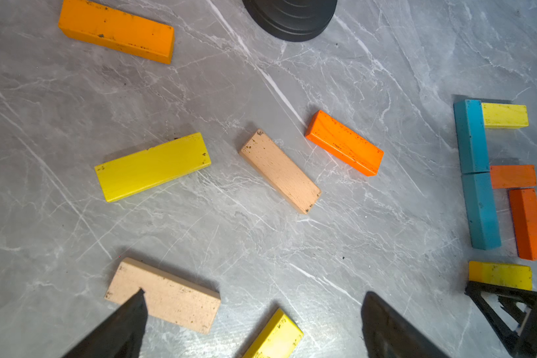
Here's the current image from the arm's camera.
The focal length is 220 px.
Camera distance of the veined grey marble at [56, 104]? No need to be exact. 0.19 m
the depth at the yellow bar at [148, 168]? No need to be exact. 0.19 m
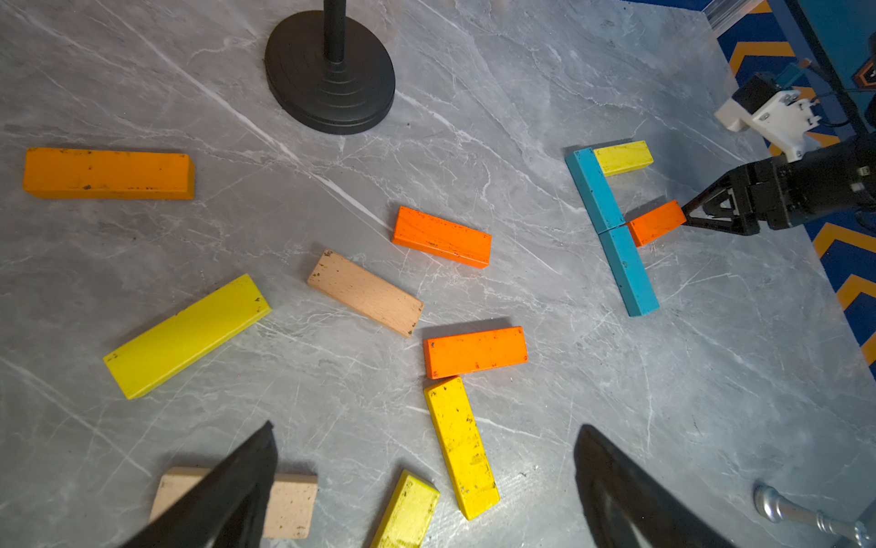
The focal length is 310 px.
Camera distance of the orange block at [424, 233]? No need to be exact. 0.26 m
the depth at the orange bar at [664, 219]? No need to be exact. 0.36 m
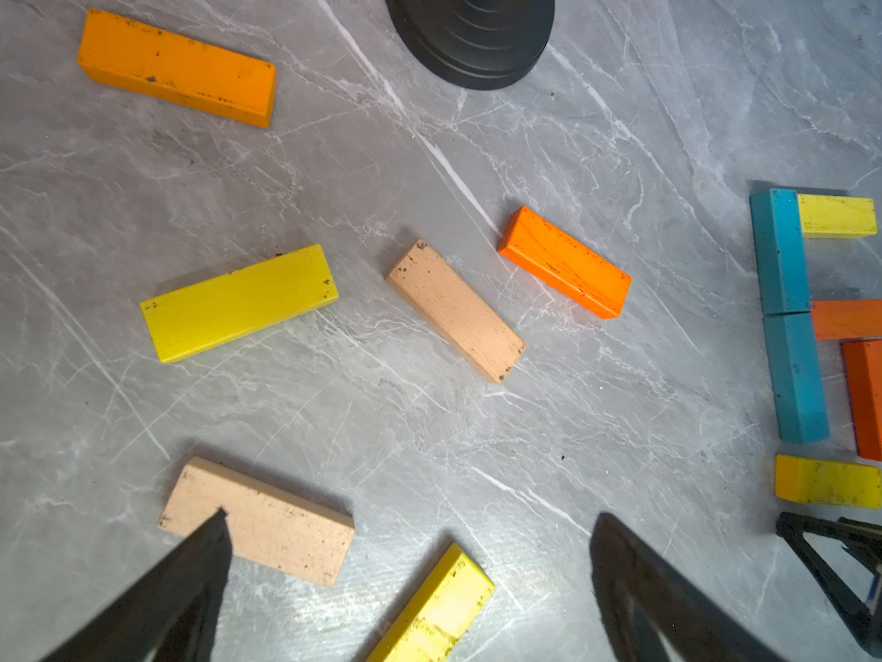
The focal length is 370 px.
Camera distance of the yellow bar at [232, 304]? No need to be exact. 0.19 m
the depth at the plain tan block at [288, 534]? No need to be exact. 0.18 m
